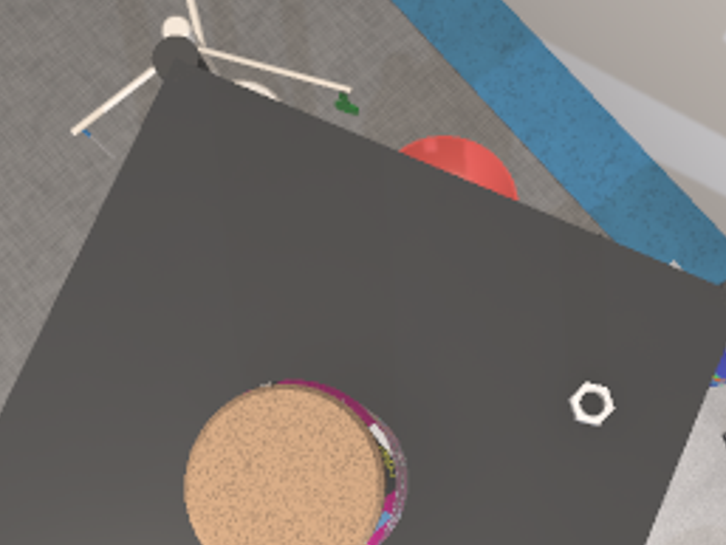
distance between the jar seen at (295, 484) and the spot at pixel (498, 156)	849mm
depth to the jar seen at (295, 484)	350mm
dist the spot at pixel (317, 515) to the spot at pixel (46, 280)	889mm
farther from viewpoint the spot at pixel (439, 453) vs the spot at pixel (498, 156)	the spot at pixel (498, 156)
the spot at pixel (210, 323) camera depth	498mm
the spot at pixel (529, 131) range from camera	1876mm
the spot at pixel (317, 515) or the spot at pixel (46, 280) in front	the spot at pixel (317, 515)
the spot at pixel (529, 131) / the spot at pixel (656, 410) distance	1439mm
